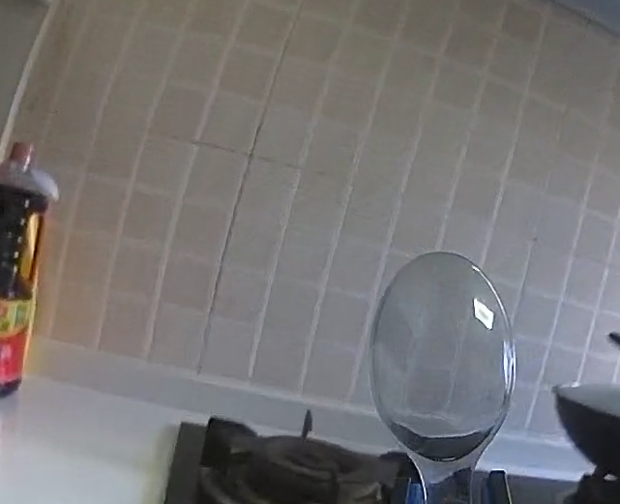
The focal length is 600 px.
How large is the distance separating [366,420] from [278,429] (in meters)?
0.13

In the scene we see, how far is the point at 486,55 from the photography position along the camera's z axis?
862mm

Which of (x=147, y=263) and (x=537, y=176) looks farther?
(x=537, y=176)

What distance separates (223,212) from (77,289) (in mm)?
230

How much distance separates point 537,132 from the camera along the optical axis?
0.87m

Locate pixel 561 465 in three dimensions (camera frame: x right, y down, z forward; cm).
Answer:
(39.8, 34.2, 84.8)

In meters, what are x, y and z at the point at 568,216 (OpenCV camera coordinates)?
(0.405, -0.065, 0.883)

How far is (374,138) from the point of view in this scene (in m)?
0.84

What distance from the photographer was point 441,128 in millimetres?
855

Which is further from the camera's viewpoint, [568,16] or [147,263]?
[568,16]

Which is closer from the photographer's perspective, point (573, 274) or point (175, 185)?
point (175, 185)

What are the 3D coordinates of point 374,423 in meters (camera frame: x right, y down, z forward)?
(0.089, 0.244, 0.823)

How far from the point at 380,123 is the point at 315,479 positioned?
1.699ft

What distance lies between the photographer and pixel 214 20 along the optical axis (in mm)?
808

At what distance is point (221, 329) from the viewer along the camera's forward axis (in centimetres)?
81.5

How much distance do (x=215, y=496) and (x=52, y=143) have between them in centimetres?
54.1

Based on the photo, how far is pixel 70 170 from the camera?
784 millimetres

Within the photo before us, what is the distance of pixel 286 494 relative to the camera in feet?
1.67

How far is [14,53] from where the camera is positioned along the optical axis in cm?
74.1

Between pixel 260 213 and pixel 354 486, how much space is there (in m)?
0.41

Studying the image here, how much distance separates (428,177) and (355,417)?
363 mm
